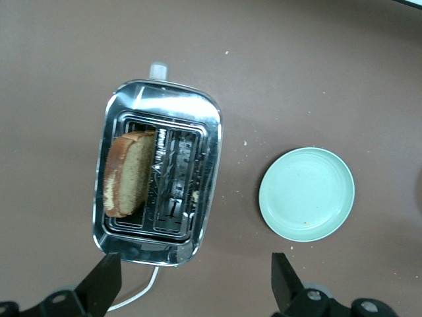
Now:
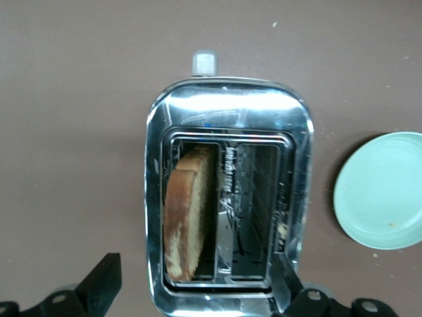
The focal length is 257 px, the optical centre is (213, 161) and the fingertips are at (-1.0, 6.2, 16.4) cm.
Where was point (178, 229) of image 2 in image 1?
[113, 173]
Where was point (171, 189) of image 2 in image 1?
[114, 147]
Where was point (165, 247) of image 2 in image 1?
[104, 186]
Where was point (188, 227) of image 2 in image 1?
[121, 174]
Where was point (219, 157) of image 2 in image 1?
[155, 135]
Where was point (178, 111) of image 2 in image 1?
[130, 99]
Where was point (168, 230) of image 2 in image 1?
[107, 173]
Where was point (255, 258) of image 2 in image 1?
[178, 220]
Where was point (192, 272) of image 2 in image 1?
[123, 212]
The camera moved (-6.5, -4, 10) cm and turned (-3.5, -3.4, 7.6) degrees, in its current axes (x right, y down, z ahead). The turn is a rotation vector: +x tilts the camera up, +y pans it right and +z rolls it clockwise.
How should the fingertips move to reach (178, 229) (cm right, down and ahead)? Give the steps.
Match in image 1: (113, 173)
Lens distortion: small
With the camera's turn undone = (113, 173) rotated by (3.5, 3.4, -7.6) degrees = (132, 169)
Parallax in y = 169 - 229 = -60 px
Pixels from centre = 169 - 161 = 8 px
Depth = (focal length * move down - pixels from centre * move ahead) / parallax = (257 * (-4) - 8 * 10) / (-60) = (-1028 - 80) / (-60) = -1108 / (-60) = 18.5 cm
Right of the camera = (x - centre x) * depth / focal length = (178 - 213) * 18.5 / 257 = -2.5 cm
Down from the camera = (y - centre y) * depth / focal length = (229 - 161) * 18.5 / 257 = 4.9 cm
Offset = (right, down, depth) - fingertips = (-2.5, 4.9, 18.5) - (-1.0, 6.2, 16.4) = (-1.5, -1.3, 2.1) cm
Would the fingertips close on that exact spot? no
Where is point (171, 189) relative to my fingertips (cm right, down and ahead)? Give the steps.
Match in image 1: (114, 147)
Lens distortion: small
With the camera's turn undone = (114, 147) rotated by (3.5, 3.4, -7.6) degrees = (129, 144)
Parallax in y = 144 - 189 = -45 px
Pixels from centre = 144 - 161 = -17 px
Depth = (focal length * move down - pixels from centre * move ahead) / parallax = (257 * (-4) - (-17) * 10) / (-45) = (-1028 - (-170)) / (-45) = -858 / (-45) = 19.1 cm
Right of the camera = (x - centre x) * depth / focal length = (171 - 213) * 19.1 / 257 = -3.1 cm
Down from the camera = (y - centre y) * depth / focal length = (189 - 161) * 19.1 / 257 = 2.1 cm
Offset = (right, down, depth) - fingertips = (-3.1, 2.1, 19.1) - (-1.0, 6.2, 16.4) = (-2.1, -4.1, 2.7) cm
Would the fingertips close on that exact spot? no
